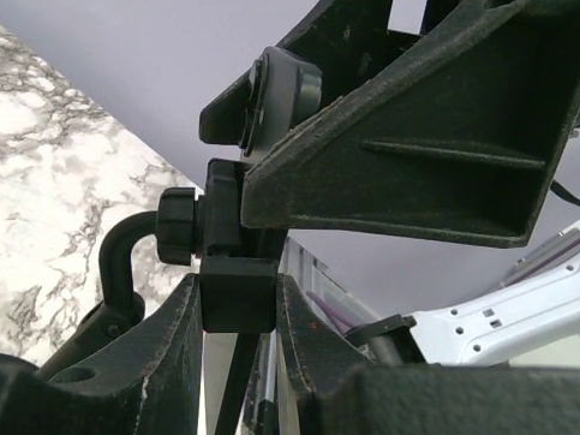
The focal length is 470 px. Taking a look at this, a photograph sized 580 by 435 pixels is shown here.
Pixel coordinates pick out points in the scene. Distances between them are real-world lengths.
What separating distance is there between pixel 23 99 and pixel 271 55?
1.388 feet

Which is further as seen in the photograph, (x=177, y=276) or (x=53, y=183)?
(x=177, y=276)

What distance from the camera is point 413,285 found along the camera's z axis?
0.754 meters

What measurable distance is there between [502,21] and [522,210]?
5.1cm

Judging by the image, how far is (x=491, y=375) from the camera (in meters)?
0.034

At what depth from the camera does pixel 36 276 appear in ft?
1.145

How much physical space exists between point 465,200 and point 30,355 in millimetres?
298

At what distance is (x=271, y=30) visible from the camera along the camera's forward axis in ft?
1.841

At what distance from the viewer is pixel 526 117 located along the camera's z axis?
130 millimetres

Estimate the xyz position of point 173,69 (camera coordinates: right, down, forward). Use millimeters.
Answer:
(-147, -186, 586)

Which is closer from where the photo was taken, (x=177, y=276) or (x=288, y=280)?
(x=288, y=280)

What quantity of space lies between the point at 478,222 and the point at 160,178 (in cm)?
48.7

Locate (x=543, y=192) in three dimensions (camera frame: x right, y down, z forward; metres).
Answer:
(0.067, -0.007, 0.129)

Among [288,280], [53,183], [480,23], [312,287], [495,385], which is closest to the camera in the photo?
[495,385]

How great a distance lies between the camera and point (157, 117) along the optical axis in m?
0.615

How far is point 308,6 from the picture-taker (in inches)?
21.54

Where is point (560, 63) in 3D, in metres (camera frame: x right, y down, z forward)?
(0.067, -0.038, 0.121)

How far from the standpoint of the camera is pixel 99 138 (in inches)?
20.89

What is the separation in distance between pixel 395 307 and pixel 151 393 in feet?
2.430

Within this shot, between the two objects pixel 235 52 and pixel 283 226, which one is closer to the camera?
pixel 283 226

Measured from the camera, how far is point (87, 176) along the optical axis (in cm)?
47.1

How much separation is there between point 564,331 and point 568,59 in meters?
0.348

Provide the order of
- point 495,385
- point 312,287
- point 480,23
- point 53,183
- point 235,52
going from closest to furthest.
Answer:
point 495,385 < point 480,23 < point 53,183 < point 235,52 < point 312,287
